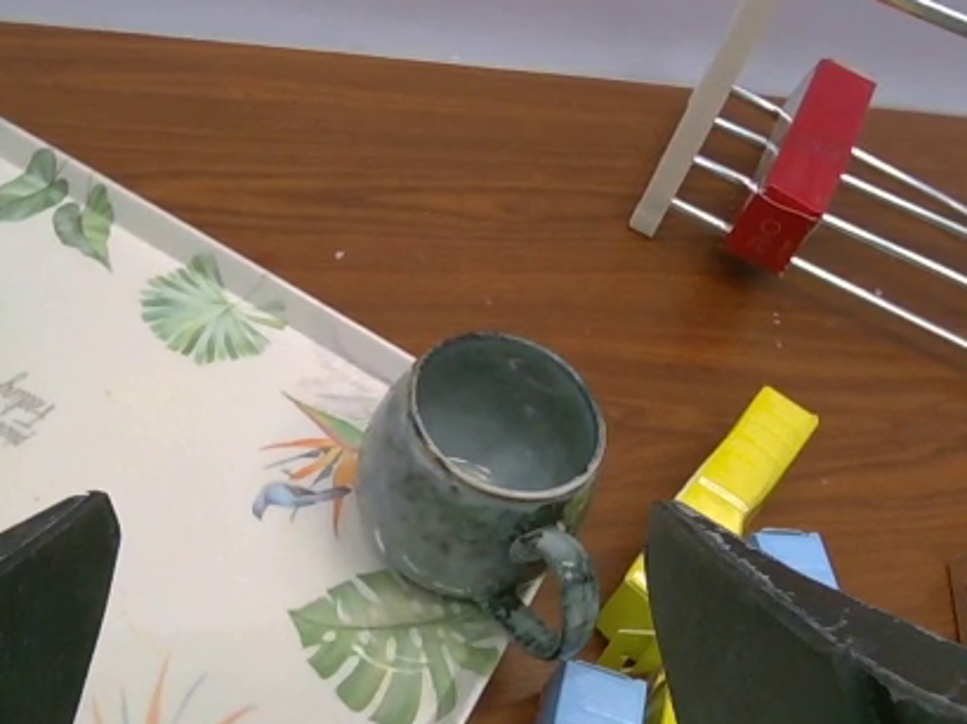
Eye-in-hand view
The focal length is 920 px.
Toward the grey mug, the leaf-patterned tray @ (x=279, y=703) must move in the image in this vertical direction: up.
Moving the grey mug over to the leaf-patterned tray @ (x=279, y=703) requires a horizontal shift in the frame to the left.
